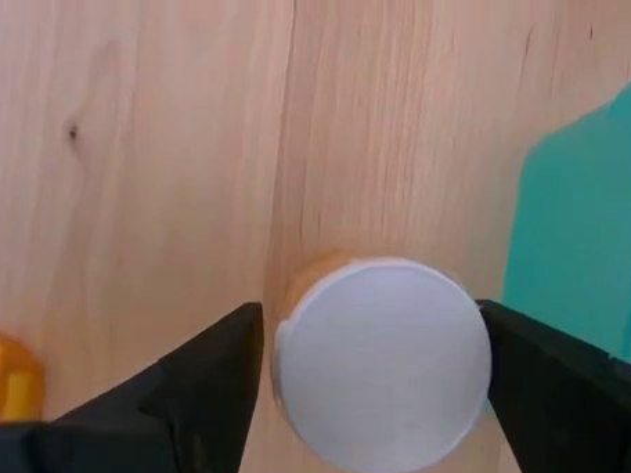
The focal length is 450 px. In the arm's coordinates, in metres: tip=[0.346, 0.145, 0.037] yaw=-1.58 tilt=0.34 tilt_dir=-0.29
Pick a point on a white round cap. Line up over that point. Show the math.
White round cap: at (383, 363)
Spot straight below the gripper: (372, 325)
Gap right in the picture ≈ -0.002 m
Gap up in the picture ≈ -0.003 m
Picture right, in the arm's axes = (cos(yaw), sin(yaw)) = (cos(-1.58), sin(-1.58)) = (-0.009, -1.000)
Picture up, in the arm's axes = (-sin(yaw), cos(yaw)) = (1.000, -0.009)
Move = gap right * picture right + gap up * picture up = -0.002 * (-0.009, -1.000) + (-0.003) * (1.000, -0.009) = (-0.003, 0.002) m
Goal = tip + move = (0.346, 0.145) + (-0.003, 0.002) = (0.343, 0.147) m
Distance to move = sqrt((-0.003)^2 + 0.002^2) = 0.004 m
Already lined up (within 0.02 m)? 0.004 < 0.02, so yes
